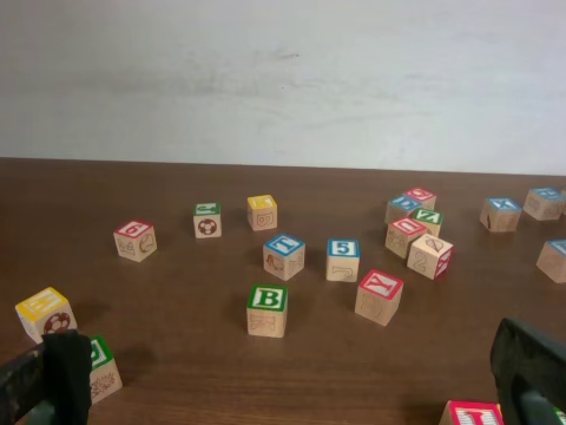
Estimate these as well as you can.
Input: depth of the white wall at 315,71
Output: ~55.1 cm
Input: depth of the point at 24,111
Output: ~61.0 cm
Input: depth of the point at 140,293
Output: ~36.2 cm
Input: depth of the point at 307,231
Output: ~45.8 cm
Input: depth of the point at 119,311
Output: ~34.2 cm
